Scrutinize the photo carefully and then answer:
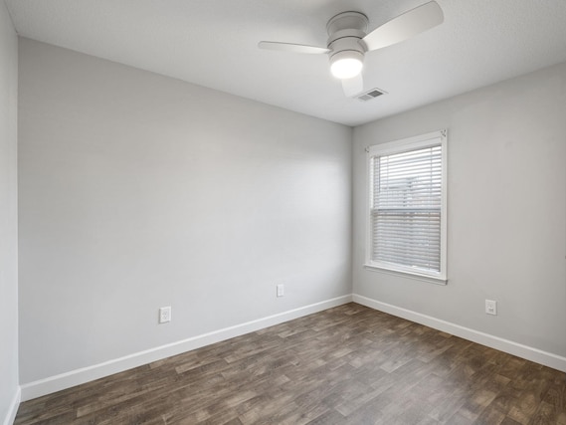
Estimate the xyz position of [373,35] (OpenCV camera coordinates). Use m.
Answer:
(0.52, -1.01, 1.59)

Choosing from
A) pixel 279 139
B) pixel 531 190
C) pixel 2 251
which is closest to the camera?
pixel 2 251

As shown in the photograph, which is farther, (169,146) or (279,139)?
(279,139)

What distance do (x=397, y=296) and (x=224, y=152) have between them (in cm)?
268

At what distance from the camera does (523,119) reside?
2435 mm

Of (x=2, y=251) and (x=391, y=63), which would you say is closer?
(x=2, y=251)

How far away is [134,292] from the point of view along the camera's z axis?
2438 millimetres

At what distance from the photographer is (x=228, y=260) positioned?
9.66 ft

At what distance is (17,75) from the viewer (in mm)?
2012

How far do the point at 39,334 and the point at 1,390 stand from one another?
1.60 ft

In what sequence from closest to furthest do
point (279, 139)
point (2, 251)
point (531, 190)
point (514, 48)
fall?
point (2, 251) → point (514, 48) → point (531, 190) → point (279, 139)

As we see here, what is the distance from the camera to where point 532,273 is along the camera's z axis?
7.85ft

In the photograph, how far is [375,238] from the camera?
383 centimetres

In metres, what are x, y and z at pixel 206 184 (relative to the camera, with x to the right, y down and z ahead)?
(-0.75, -0.27, 2.81)

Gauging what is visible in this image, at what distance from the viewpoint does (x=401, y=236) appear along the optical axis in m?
3.50

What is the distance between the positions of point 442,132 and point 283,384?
291 centimetres

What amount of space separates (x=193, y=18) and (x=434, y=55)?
5.83 feet

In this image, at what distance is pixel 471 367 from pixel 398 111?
2.77 metres

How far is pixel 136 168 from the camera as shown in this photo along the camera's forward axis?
2.45 meters

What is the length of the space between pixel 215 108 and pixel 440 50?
2.02 metres

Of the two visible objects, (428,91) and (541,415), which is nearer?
(541,415)

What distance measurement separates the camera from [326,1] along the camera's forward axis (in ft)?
5.32

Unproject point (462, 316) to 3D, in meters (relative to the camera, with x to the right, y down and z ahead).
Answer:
(1.88, 1.08, 2.87)
